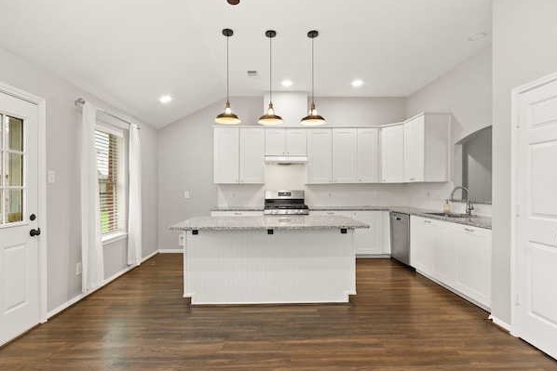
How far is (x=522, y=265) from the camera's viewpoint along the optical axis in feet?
8.15

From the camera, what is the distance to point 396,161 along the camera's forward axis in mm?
5235

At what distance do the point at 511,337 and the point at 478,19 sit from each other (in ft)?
10.4

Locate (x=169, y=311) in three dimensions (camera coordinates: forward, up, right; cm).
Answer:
(305, -132, -113)

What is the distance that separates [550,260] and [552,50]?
1.58 m

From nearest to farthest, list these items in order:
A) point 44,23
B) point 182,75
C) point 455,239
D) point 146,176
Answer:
point 44,23 → point 455,239 → point 182,75 → point 146,176

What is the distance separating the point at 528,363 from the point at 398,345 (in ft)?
2.91

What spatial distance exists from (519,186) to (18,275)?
14.3 feet

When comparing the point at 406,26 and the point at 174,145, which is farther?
the point at 174,145

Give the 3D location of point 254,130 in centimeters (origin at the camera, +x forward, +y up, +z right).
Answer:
(543, 101, -44)

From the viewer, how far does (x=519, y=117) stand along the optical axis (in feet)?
8.24

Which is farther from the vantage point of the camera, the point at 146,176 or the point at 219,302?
the point at 146,176

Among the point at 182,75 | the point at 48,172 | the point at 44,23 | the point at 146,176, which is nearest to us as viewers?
the point at 44,23

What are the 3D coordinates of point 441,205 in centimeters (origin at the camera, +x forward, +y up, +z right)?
(471, -33, 258)

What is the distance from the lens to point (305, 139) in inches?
216

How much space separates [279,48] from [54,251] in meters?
3.47

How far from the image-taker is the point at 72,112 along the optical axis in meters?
3.26

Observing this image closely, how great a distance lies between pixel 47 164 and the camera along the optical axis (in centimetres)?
288

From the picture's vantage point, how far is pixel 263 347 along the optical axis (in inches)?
93.0

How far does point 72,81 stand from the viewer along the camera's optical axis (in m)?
3.24

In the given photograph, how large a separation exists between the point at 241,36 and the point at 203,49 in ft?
1.91

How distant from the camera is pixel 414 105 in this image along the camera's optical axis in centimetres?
556

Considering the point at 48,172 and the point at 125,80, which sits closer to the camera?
the point at 48,172
